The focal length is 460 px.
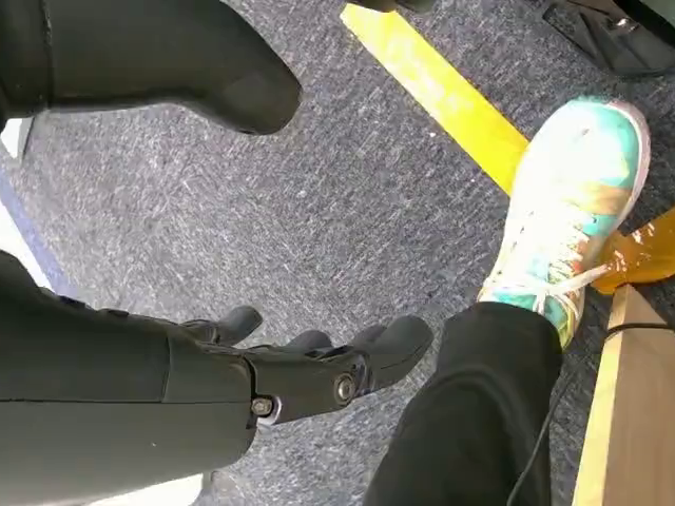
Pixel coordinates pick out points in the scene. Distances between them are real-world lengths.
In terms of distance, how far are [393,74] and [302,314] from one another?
1.418ft

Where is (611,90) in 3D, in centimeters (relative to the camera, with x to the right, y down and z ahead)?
(30.7, -18.4, 53.4)

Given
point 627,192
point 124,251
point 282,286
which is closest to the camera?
point 627,192

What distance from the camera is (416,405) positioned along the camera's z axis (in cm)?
45.7

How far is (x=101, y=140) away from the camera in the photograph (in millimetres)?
1033

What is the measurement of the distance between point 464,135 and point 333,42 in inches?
9.86

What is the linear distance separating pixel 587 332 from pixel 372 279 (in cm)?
30.5

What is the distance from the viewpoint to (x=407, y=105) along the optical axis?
2.162ft

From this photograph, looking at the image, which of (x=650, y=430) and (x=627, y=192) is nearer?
(x=650, y=430)

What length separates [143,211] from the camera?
3.289 feet

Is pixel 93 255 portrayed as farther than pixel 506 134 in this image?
Yes

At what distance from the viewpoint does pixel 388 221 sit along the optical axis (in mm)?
709

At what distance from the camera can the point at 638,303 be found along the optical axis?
0.521 meters

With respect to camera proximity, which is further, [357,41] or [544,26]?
[357,41]

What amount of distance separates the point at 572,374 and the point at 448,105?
39.5cm

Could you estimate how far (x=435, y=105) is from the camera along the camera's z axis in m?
0.639

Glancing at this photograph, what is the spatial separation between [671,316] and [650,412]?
27.5 cm

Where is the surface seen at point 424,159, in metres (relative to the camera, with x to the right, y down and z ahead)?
(0.122, -0.133, 0.662)

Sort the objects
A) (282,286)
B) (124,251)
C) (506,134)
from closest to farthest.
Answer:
(506,134) < (282,286) < (124,251)

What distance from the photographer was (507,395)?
1.410ft

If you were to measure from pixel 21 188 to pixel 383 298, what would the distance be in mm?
1153

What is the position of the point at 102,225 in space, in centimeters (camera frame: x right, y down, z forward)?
(-58.3, -6.9, 109.2)

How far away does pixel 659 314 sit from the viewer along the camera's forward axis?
1.809 ft
